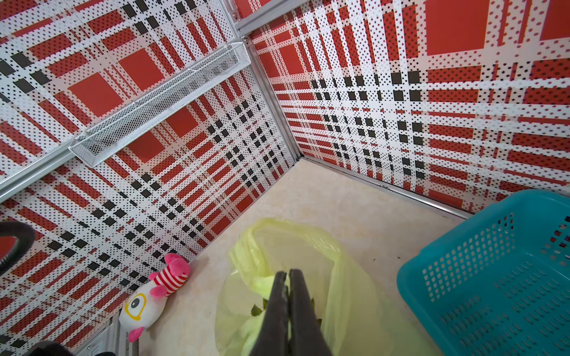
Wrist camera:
**Question:** What distance is the surface at 377,202 from the camera at? A rough figure will do. Tell me briefly.
**Answer:** Approximately 0.53 m.

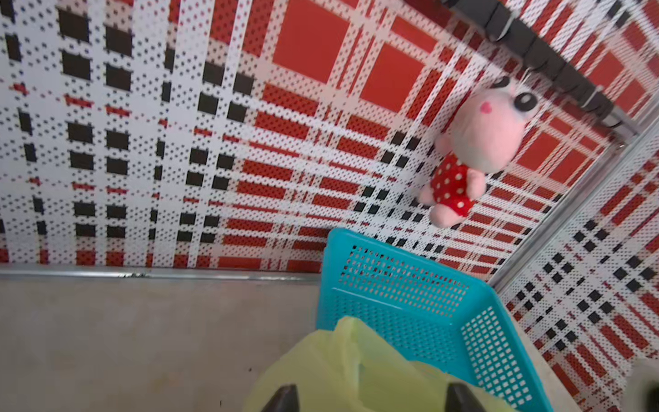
**Question:** What distance is the surface at 230,193 from the camera at? A rough figure will do. Tell me briefly.
**Answer:** Approximately 0.46 m.

